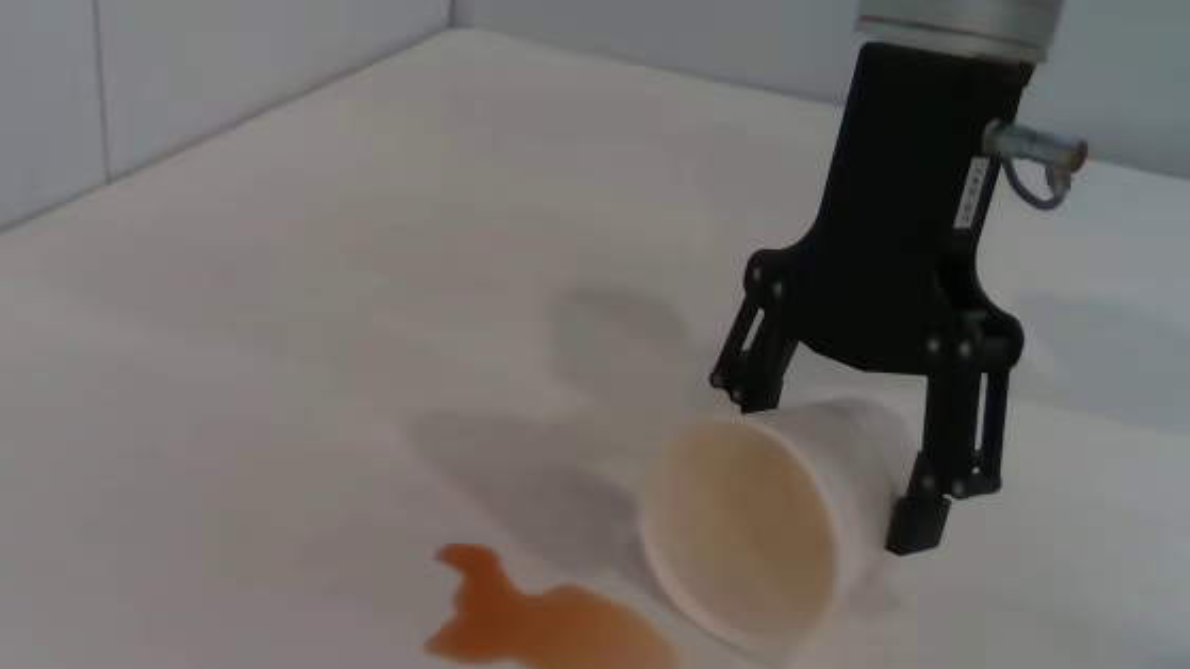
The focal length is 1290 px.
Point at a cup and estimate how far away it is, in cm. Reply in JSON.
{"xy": [767, 510], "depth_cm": 40.8}
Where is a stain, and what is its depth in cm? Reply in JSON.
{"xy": [582, 640], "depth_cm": 40.1}
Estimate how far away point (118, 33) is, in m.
0.628
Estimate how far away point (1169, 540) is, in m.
0.479
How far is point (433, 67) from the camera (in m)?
0.873
